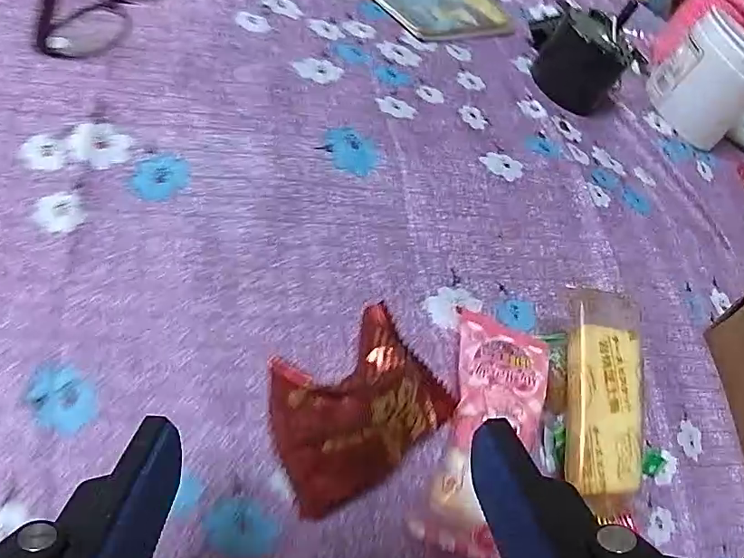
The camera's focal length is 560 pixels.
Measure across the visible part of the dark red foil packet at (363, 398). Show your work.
Real size: about 5.4 cm
Endpoints: (276, 451), (422, 363)
Apparent size = sqrt((422 - 276)^2 + (451 - 363)^2) = 170 px
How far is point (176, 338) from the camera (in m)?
0.182
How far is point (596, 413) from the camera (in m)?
0.183
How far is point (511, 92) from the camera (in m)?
0.333
